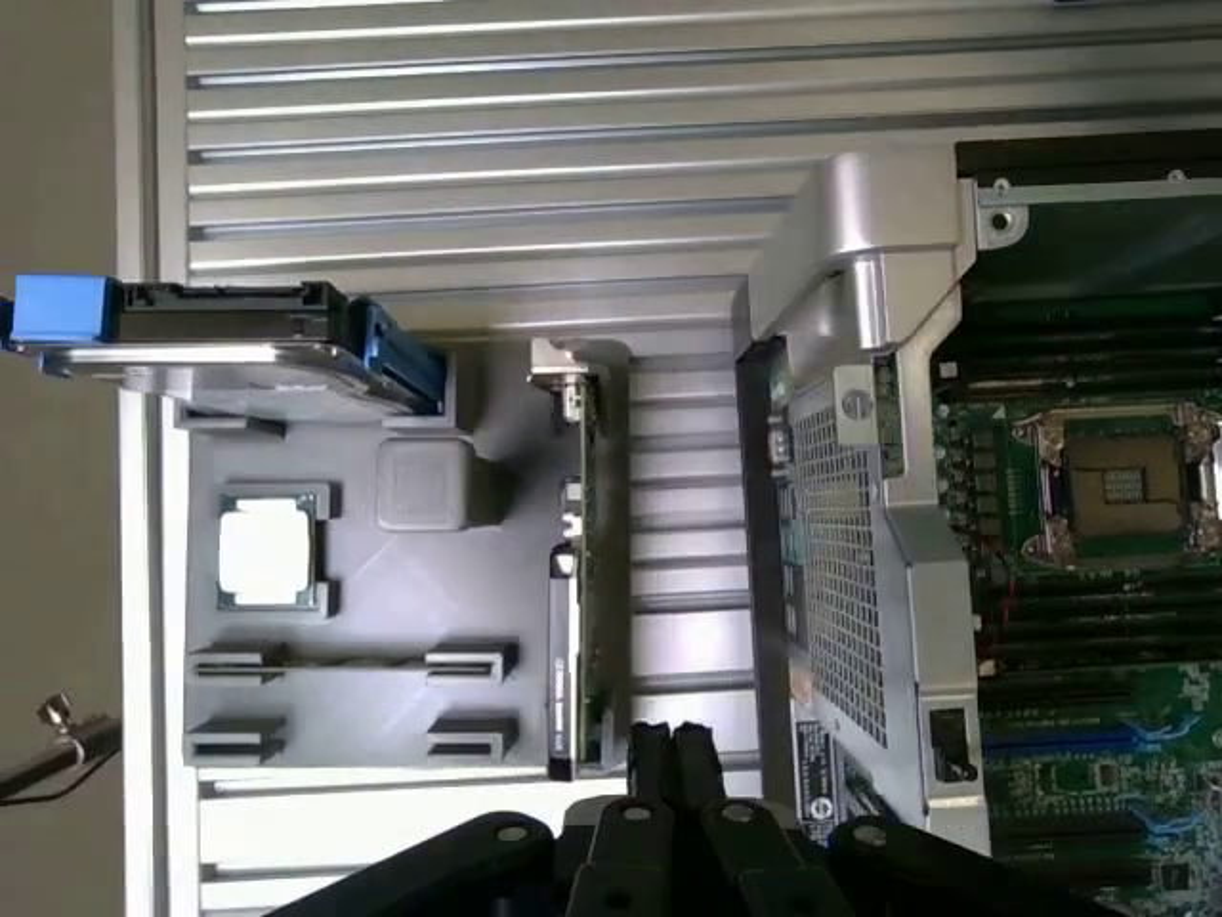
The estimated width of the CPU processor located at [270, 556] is 4.8cm.
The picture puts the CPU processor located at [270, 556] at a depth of 35.5cm.
